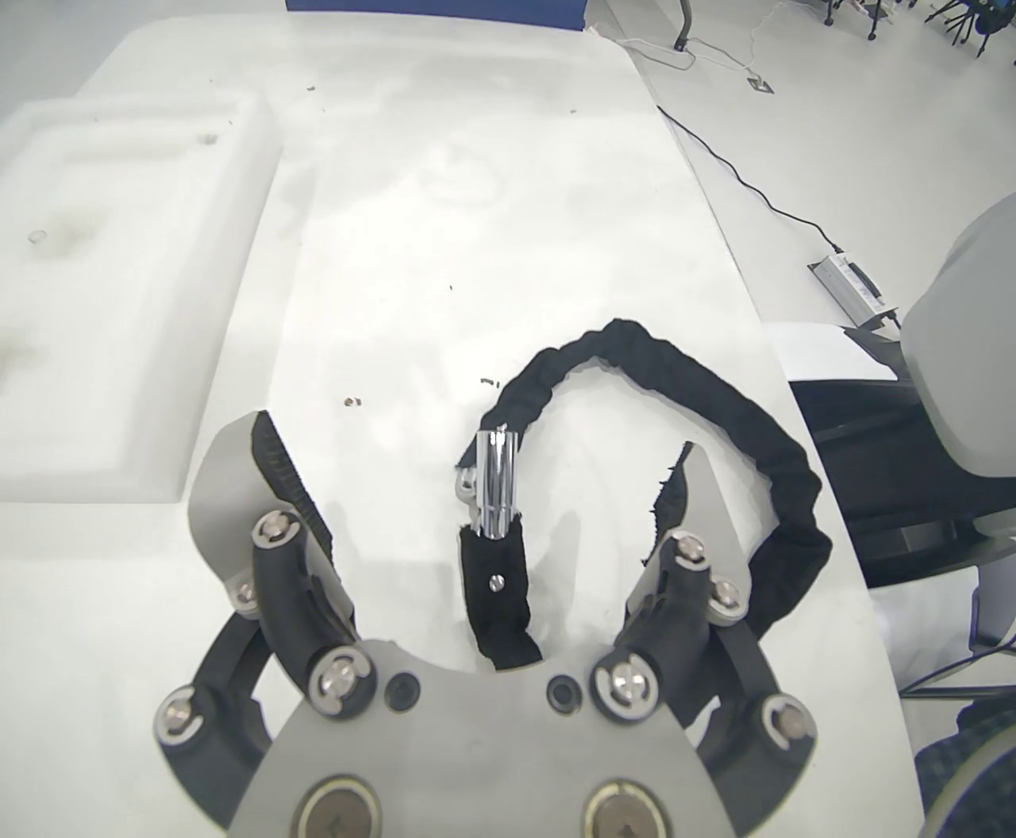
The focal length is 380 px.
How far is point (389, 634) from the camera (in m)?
0.17
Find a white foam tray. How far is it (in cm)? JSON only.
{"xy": [132, 205], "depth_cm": 22.2}
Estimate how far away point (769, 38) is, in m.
2.11
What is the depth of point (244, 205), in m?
0.25
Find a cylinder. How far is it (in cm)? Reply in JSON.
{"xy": [495, 446], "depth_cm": 16.9}
